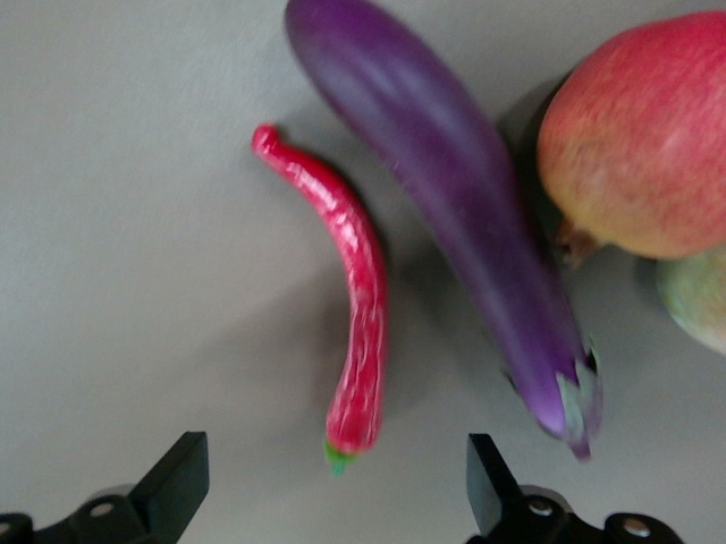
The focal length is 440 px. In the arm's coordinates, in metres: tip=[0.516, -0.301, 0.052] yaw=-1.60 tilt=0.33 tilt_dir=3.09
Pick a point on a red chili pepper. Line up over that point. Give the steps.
Red chili pepper: pixel (354, 413)
Spot straight below the gripper: (344, 376)
Error right in the image ≈ 0.005 m
Error up in the image ≈ -0.020 m
Image right, in the arm's axes = (cos(yaw), sin(yaw)) = (cos(-1.60), sin(-1.60)) = (-0.029, -1.000)
Image up, in the arm's axes = (-sin(yaw), cos(yaw)) = (1.000, -0.029)
Move = error right × image right + error up × image up = 0.005 × (-0.029, -1.000) + (-0.020) × (1.000, -0.029) = (-0.020, -0.004) m
Target = tip + move = (0.516, -0.301) + (-0.020, -0.004) = (0.496, -0.305) m
Length of the move = √((-0.020)² + (-0.004)²) = 0.02040 m
Lined up before the move (within 0.02 m)? 0.02040 ≥ 0.02, so no
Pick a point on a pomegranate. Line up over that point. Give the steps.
Pomegranate: pixel (631, 141)
Spot straight below the gripper: (344, 376)
Error right in the image ≈ 0.091 m
Error up in the image ≈ 0.106 m
Image right, in the arm's axes = (cos(yaw), sin(yaw)) = (cos(-1.60), sin(-1.60)) = (-0.029, -1.000)
Image up, in the arm's axes = (-sin(yaw), cos(yaw)) = (1.000, -0.029)
Move = error right × image right + error up × image up = 0.091 × (-0.029, -1.000) + 0.106 × (1.000, -0.029) = (0.103, -0.094) m
Target = tip + move = (0.516, -0.301) + (0.103, -0.094) = (0.619, -0.395) m
Length of the move = √(0.103² + (-0.094)²) = 0.139 m
Lined up before the move (within 0.02 m)? 0.139 ≥ 0.02, so no
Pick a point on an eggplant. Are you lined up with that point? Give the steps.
Eggplant: pixel (374, 70)
Spot straight below the gripper: (344, 376)
Error right in the image ≈ 0.015 m
Error up in the image ≈ 0.127 m
Image right, in the arm's axes = (cos(yaw), sin(yaw)) = (cos(-1.60), sin(-1.60)) = (-0.029, -1.000)
Image up, in the arm's axes = (-sin(yaw), cos(yaw)) = (1.000, -0.029)
Move = error right × image right + error up × image up = 0.015 × (-0.029, -1.000) + 0.127 × (1.000, -0.029) = (0.127, -0.019) m
Target = tip + move = (0.516, -0.301) + (0.127, -0.019) = (0.643, -0.320) m
Length of the move = √(0.127² + (-0.019)²) = 0.128 m
Lined up (within 0.02 m)? 0.128 ≥ 0.02, so no
